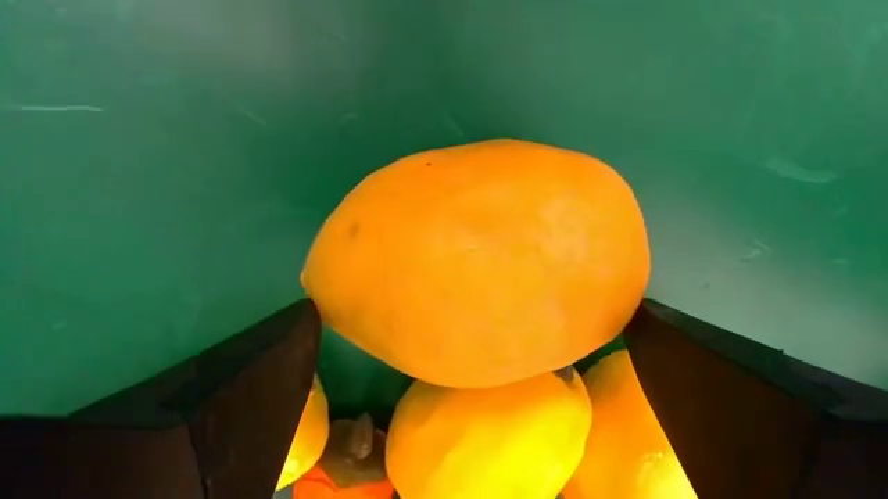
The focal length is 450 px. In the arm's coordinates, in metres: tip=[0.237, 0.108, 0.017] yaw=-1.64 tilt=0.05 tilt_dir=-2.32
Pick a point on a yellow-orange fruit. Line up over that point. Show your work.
Yellow-orange fruit: pixel (477, 264)
Going straight down, the gripper lands at: (484, 324)
Error right in the picture ~ -0.005 m
Error up in the picture ~ 0.024 m
Picture right, in the arm's axes = (cos(yaw), sin(yaw)) = (cos(-1.64), sin(-1.64)) = (-0.069, -0.998)
Picture up, in the arm's axes = (-sin(yaw), cos(yaw)) = (0.998, -0.069)
Move = error right * picture right + error up * picture up = -0.005 * (-0.069, -0.998) + 0.024 * (0.998, -0.069) = (0.024, 0.003) m
Target = tip + move = (0.237, 0.108) + (0.024, 0.003) = (0.261, 0.111) m
Length of the move = sqrt(0.024**2 + 0.003**2) = 0.024 m
Lined up already (within 0.02 m)? 0.024 >= 0.02, so no
